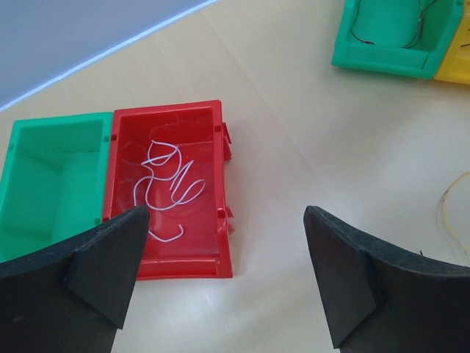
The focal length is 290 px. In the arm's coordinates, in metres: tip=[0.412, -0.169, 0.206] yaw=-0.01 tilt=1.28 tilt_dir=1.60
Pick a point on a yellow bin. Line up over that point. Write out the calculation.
Yellow bin: at (454, 70)
Spot straight below the gripper: (253, 258)
Gap right in the image ≈ 0.238 m
Gap up in the image ≈ 0.196 m
Image right, in the arm's axes = (cos(yaw), sin(yaw)) = (cos(-0.01), sin(-0.01)) = (1.000, -0.010)
Image up, in the arm's axes = (-sin(yaw), cos(yaw)) = (0.010, 1.000)
Move = gap right × image right + gap up × image up = 0.238 × (1.000, -0.010) + 0.196 × (0.010, 1.000) = (0.240, 0.194) m
Target = tip + move = (0.412, -0.169) + (0.240, 0.194) = (0.652, 0.025) m
Length of the move = √(0.240² + 0.194²) = 0.309 m
Lined up to begin with (within 0.02 m)? 0.309 ≥ 0.02, so no
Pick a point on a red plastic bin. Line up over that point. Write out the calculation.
Red plastic bin: at (193, 126)
Spot straight below the gripper: (253, 258)
Gap right in the image ≈ -0.061 m
Gap up in the image ≈ 0.139 m
Image right, in the arm's axes = (cos(yaw), sin(yaw)) = (cos(-0.01), sin(-0.01)) = (1.000, -0.010)
Image up, in the arm's axes = (-sin(yaw), cos(yaw)) = (0.010, 1.000)
Move = gap right × image right + gap up × image up = -0.061 × (1.000, -0.010) + 0.139 × (0.010, 1.000) = (-0.060, 0.140) m
Target = tip + move = (0.412, -0.169) + (-0.060, 0.140) = (0.352, -0.029) m
Length of the move = √((-0.060)² + 0.140²) = 0.152 m
Lined up to begin with (within 0.02 m)? 0.152 ≥ 0.02, so no
